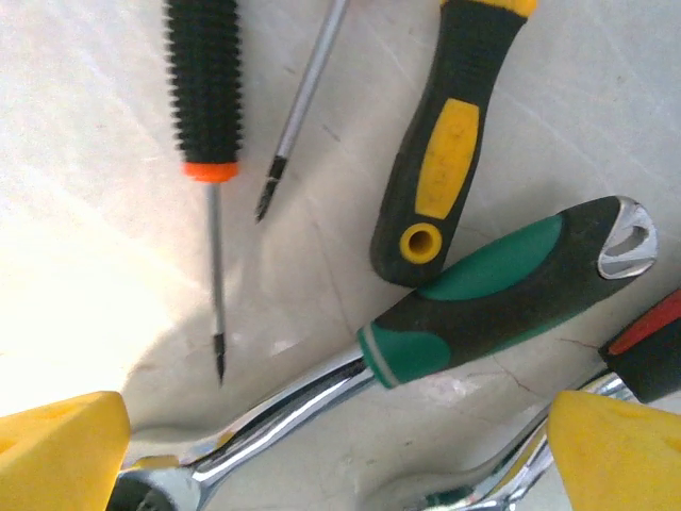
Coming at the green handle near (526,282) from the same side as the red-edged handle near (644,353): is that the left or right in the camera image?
right
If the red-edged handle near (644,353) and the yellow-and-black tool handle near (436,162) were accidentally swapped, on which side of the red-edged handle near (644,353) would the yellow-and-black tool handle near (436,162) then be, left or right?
right
